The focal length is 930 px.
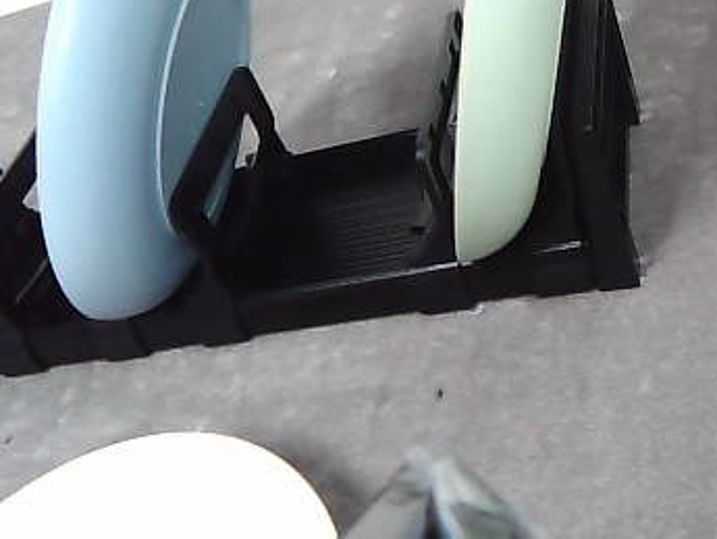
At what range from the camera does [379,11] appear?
2.051 feet

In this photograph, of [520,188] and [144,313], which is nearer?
[520,188]

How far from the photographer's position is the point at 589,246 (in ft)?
1.162

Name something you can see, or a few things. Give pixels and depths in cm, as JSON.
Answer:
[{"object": "plate", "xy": [146, 533], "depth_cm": 35.8}]

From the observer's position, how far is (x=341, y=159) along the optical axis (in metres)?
0.485

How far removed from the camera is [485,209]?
1.015ft

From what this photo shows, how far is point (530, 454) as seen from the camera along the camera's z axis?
1.062ft

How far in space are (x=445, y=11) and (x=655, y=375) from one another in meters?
0.333

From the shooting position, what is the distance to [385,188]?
47.1 centimetres

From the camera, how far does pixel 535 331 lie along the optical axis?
0.365 metres

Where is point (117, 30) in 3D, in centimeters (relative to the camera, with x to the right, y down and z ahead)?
(-8.1, -8.1, 32.8)

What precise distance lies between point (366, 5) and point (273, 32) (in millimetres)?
72

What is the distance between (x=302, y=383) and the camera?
399 mm

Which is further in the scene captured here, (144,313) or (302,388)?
(144,313)

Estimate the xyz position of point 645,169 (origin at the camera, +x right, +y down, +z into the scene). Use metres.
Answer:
(0.126, -0.044, 0.405)

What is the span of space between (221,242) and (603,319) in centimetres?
17.8

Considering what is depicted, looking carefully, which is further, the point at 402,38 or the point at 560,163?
the point at 402,38
